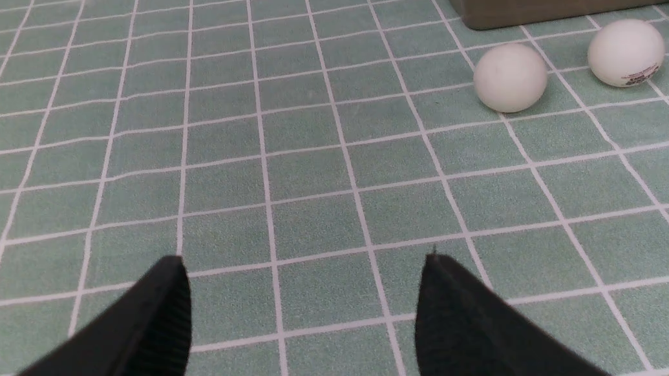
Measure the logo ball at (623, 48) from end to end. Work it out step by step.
Actual span ≈ 4.0 cm
Endpoints: (609, 23), (642, 82)
Apparent span = √((642 - 609)² + (82 - 23)²) = 68 px
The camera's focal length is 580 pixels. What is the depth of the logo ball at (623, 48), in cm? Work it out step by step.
Distance = focal length · actual span / apparent span = 580 · 4.0 / 68 = 34.1 cm
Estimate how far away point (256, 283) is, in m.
0.281
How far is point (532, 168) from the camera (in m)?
0.321
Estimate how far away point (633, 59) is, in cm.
33.9
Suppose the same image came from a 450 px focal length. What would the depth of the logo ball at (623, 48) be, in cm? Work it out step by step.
Distance = focal length · actual span / apparent span = 450 · 4.0 / 68 = 26.5 cm
